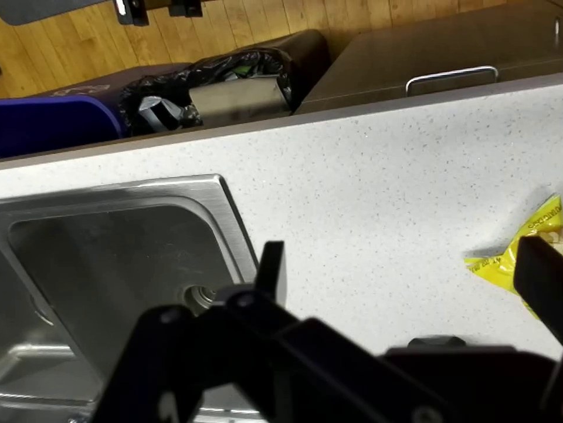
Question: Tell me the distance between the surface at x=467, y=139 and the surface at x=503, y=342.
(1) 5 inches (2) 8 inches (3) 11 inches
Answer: 3

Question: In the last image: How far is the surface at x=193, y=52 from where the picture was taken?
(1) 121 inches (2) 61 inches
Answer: 2

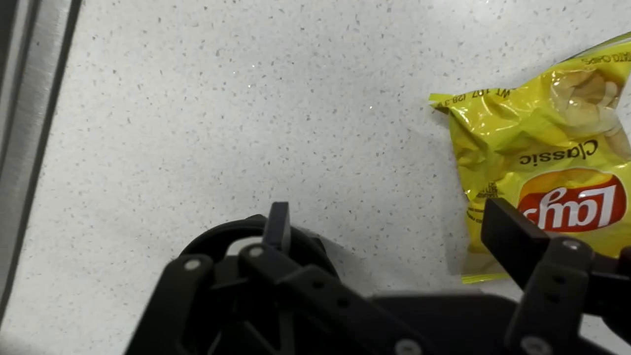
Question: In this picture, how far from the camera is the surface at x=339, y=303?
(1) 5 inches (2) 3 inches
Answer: 2

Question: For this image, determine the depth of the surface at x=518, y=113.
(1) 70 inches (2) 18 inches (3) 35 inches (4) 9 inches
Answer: 4

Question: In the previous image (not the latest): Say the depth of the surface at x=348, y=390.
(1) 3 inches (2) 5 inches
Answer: 1

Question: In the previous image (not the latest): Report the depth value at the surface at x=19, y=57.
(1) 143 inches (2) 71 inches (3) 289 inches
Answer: 2

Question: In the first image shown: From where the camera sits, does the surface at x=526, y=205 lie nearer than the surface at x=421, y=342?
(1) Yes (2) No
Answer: 1

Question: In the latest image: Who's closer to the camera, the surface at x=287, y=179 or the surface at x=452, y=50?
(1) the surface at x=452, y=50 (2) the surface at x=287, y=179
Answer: 1

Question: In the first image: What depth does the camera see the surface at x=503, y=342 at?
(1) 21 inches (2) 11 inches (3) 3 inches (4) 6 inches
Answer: 1

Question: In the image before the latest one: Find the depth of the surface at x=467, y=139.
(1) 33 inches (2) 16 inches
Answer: 2

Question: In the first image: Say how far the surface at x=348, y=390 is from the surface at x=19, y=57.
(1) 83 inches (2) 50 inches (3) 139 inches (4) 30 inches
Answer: 1

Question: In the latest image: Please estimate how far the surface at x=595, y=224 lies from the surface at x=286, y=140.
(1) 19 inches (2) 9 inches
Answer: 2

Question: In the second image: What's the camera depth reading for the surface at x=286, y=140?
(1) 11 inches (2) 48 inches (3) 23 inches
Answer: 1

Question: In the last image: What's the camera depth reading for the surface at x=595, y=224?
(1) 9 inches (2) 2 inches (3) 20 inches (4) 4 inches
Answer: 1

